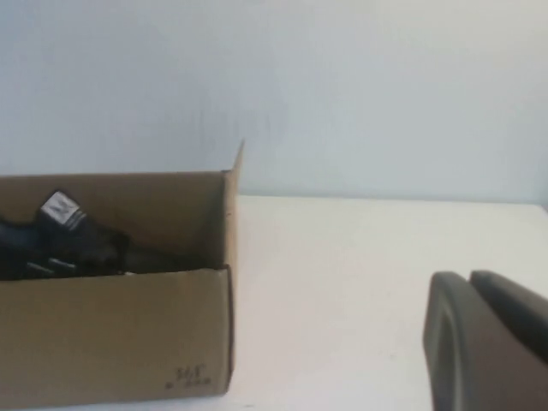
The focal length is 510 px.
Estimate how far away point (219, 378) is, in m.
0.426
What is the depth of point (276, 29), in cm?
70.0
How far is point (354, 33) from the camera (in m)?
0.695
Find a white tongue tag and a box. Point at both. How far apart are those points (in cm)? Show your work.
White tongue tag: at (62, 209), depth ≈ 52.0 cm
Box: at (122, 338), depth ≈ 39.9 cm
Gap across the image ≈ 13.8 cm
Depth gap = 52.0 − 39.9 = 12.1 cm
Straight-line distance = √(gap across the image² + depth gap²) = √(13.8² + 12.1²) = 18.4 cm
